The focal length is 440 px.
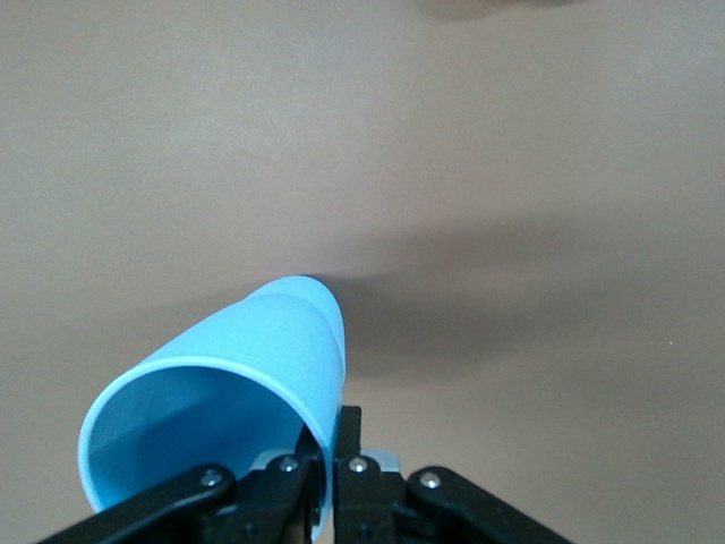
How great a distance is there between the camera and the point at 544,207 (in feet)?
1.06

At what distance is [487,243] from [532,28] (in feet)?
0.49

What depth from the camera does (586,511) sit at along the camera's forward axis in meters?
0.38

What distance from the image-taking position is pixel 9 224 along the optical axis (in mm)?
329

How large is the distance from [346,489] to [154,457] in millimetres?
88

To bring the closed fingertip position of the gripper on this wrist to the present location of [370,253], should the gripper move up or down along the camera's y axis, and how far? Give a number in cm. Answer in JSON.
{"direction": "up", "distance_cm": 7.5}

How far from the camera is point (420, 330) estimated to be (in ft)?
1.13

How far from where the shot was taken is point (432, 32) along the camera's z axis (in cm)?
29.7

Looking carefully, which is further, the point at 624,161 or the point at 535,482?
the point at 535,482

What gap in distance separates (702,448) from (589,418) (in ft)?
0.34

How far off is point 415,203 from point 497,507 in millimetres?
247

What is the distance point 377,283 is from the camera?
337 millimetres

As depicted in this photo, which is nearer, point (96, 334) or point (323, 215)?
point (323, 215)

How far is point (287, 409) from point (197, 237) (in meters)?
0.18

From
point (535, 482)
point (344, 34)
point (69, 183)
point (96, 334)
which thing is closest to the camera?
point (344, 34)

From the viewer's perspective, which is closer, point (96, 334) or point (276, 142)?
point (276, 142)

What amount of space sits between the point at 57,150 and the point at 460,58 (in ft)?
0.97

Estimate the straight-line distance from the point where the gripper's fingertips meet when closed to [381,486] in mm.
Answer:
56

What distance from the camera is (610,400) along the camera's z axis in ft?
1.18

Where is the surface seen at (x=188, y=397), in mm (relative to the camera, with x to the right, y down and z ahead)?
(-75, 53, 186)

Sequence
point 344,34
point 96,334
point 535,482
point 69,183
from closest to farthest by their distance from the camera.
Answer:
point 344,34 → point 69,183 → point 96,334 → point 535,482

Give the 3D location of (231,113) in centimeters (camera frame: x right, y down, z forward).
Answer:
(-9.5, -11.3, 31.0)

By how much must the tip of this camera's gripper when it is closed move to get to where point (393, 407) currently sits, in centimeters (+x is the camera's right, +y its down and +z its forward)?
(3.4, 5.0, 19.7)

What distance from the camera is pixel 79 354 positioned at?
1.155 feet

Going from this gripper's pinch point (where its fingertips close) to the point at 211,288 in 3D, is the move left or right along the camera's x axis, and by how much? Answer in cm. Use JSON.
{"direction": "left", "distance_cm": 10.9}

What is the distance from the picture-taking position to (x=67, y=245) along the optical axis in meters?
0.33

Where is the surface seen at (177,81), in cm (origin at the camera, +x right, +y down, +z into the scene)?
(-13.2, -13.5, 30.5)
